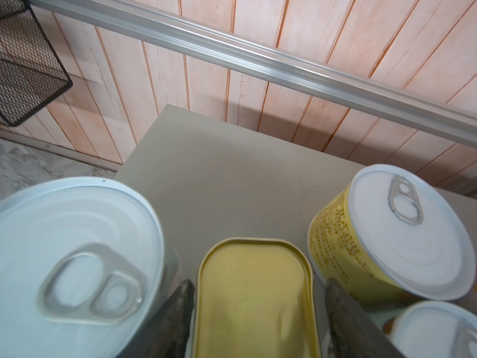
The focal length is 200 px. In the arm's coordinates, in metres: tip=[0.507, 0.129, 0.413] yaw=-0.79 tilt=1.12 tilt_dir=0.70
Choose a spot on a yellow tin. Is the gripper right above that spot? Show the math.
Yellow tin: at (255, 317)
Where the gripper would land: (256, 289)
Error right in the image ≈ -0.001 m
Error up in the image ≈ -0.011 m
Image right, in the arm's axes = (cos(yaw), sin(yaw)) = (cos(-0.79), sin(-0.79)) = (0.704, -0.710)
Image up, in the arm's axes = (-sin(yaw), cos(yaw)) = (0.710, 0.704)
Move = error right × image right + error up × image up = -0.001 × (0.704, -0.710) + (-0.011) × (0.710, 0.704) = (-0.009, -0.007) m
Goal = tip + move = (0.507, 0.129) + (-0.009, -0.007) = (0.498, 0.122) m
Distance to move = √((-0.009)² + (-0.007)²) = 0.011 m
Lined up (within 0.02 m)? 0.011 < 0.02, so yes
